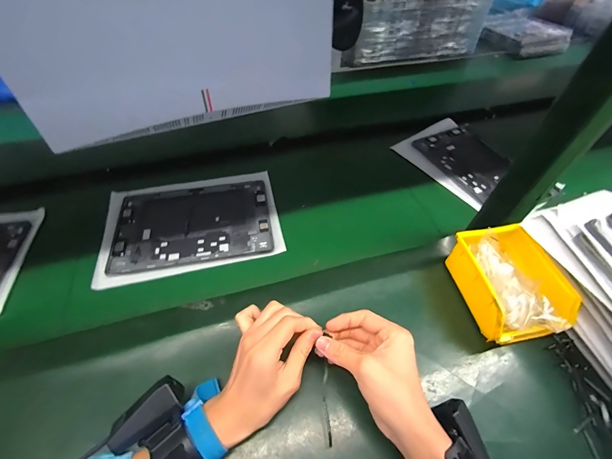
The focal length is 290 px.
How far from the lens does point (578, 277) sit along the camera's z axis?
36.5 cm

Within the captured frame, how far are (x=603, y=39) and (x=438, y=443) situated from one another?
0.394 m

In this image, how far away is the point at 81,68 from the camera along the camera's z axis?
444 mm

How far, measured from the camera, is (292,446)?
0.332 metres

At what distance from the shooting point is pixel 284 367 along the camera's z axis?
30.7 centimetres

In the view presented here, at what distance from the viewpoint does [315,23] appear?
1.709 ft

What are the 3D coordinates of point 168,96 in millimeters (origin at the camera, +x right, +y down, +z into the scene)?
(-250, -241, 533)

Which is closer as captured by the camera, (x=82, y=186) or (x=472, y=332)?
(x=472, y=332)

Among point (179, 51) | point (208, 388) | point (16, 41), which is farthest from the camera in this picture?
point (179, 51)

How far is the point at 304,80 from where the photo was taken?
1.941 ft

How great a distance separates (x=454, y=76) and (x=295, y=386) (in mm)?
1045

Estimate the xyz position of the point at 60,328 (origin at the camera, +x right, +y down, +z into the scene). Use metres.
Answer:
(-0.330, 0.133, 0.395)

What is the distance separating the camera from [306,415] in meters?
0.346

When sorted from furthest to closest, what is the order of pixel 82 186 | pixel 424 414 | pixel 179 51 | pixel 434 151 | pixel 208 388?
1. pixel 434 151
2. pixel 82 186
3. pixel 179 51
4. pixel 208 388
5. pixel 424 414

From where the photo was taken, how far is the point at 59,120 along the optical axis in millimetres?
468

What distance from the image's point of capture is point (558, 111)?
1.026 ft

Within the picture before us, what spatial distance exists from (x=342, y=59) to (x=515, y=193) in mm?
697

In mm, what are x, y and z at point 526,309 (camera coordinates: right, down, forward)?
(268, 98, 358)

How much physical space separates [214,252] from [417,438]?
1.177 ft

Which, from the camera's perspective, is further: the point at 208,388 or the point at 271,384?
the point at 208,388

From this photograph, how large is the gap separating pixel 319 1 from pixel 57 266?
605 mm

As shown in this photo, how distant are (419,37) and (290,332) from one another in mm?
987

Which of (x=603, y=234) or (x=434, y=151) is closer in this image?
(x=603, y=234)
